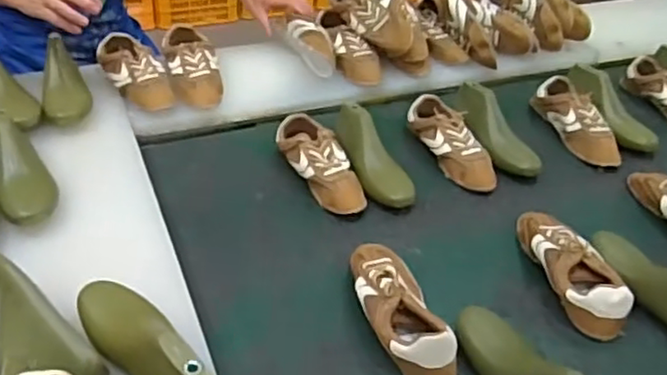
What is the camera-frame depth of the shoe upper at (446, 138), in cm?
112.4
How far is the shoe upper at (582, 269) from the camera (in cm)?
90.3
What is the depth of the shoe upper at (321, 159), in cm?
106.5
